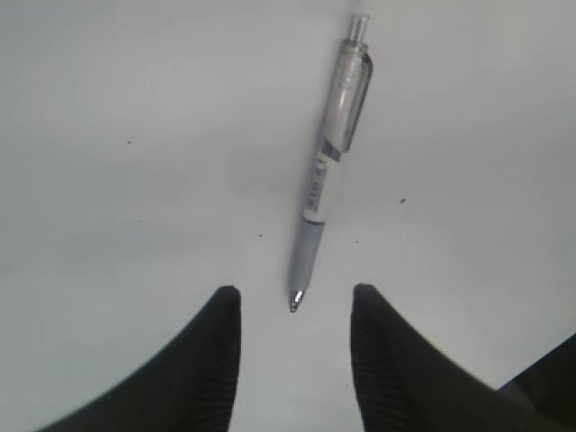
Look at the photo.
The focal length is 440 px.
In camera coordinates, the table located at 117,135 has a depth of 20.0 centimeters.
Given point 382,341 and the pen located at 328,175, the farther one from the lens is the pen located at 328,175.
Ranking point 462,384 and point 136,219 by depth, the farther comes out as point 136,219.
